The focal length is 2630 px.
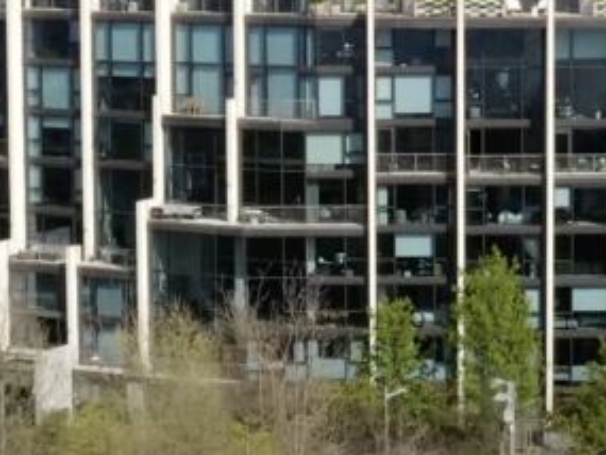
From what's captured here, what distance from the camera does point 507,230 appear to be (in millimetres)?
67429

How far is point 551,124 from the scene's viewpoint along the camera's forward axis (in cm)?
6660

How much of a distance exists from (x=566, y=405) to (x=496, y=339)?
2.84 m

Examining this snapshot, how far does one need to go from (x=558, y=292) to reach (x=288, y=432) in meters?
12.7

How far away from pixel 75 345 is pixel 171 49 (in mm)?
8273

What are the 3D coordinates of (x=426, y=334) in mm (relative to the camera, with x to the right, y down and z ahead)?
(3173, 2762, 67736)

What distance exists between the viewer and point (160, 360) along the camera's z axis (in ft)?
214

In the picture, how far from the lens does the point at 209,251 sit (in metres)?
68.7

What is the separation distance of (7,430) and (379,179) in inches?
485

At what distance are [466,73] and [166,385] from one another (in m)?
11.7

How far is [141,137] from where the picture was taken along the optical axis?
70610mm

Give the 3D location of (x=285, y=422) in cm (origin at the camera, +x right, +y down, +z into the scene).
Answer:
(-37, 427, 5806)

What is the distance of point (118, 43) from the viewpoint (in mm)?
70873

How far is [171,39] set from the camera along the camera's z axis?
69989 mm

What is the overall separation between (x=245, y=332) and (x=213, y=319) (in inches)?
135

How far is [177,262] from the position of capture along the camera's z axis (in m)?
69.2

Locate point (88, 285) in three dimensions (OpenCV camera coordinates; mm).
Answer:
(-5750, 1562, 70992)

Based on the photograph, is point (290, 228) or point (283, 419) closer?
point (283, 419)

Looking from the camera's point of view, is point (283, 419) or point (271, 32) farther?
point (271, 32)

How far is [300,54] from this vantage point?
68467mm
